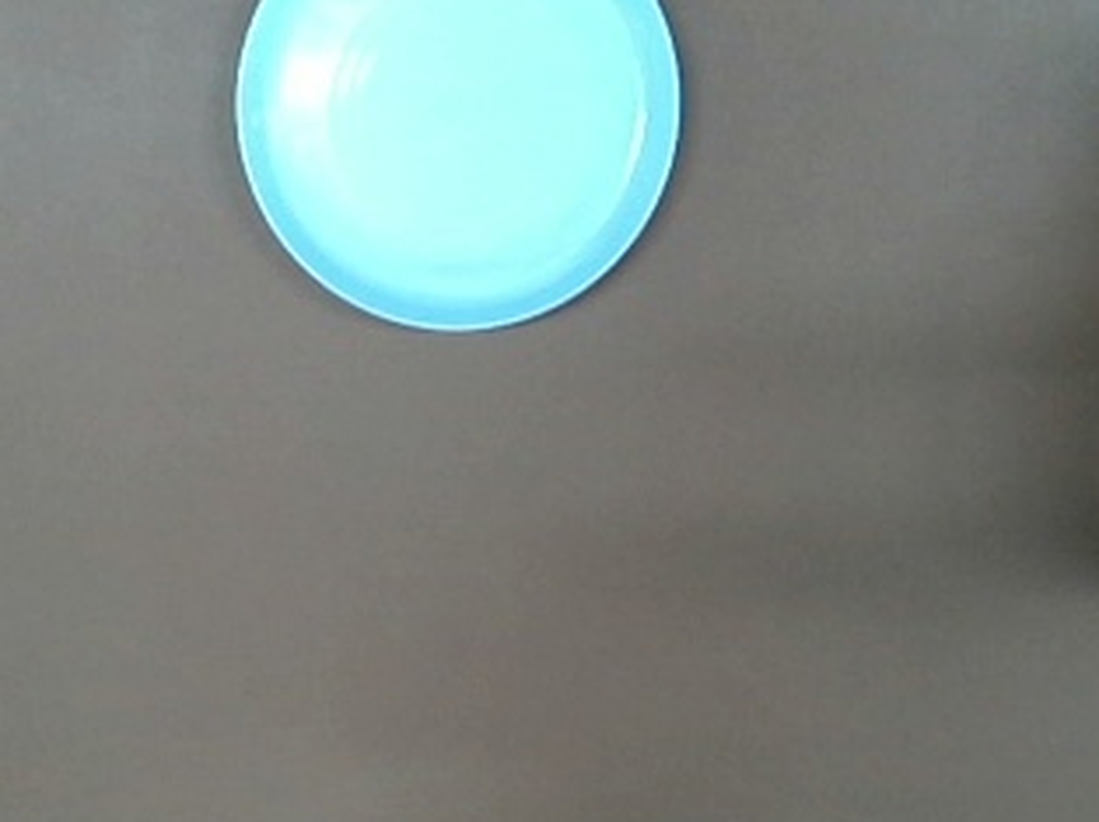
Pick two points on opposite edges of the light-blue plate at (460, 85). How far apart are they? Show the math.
Real size ≈ 18.4 cm
Opposite edges: (239, 104), (677, 104)
Size in pixels = 677 − 239 = 438 px
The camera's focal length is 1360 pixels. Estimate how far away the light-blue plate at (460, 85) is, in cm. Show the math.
Distance from the camera = focal length × real size ÷ size in pixels = 1360 × 18.4 ÷ 438 = 57.1 cm
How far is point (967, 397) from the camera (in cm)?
59.6
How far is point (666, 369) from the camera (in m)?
0.600
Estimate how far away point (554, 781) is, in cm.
64.0
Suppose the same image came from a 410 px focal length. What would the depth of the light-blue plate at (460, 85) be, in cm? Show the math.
Distance from the camera = focal length × real size ÷ size in pixels = 410 × 18.4 ÷ 438 = 17.2 cm
